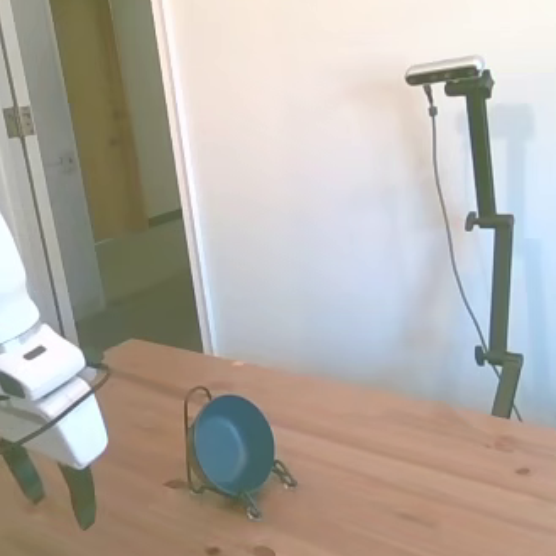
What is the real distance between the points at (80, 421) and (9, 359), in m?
0.085
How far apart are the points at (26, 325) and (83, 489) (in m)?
0.178
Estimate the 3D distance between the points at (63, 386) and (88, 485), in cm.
12.8
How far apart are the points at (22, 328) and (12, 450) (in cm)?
17.2
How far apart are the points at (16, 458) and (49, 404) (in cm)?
16.5
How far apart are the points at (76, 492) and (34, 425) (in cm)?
8.4
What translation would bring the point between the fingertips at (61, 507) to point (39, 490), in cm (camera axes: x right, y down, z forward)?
-3.0, -0.9, 2.5
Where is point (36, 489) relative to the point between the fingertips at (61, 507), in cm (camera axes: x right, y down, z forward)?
-3.3, -1.3, 2.1
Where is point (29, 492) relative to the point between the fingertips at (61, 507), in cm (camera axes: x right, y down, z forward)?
-3.9, -1.1, 1.5
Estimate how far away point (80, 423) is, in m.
0.595
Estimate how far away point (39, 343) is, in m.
0.615
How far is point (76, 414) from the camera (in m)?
0.594
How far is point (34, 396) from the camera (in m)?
0.573
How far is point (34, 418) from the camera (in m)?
0.623
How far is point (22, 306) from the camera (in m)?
0.612
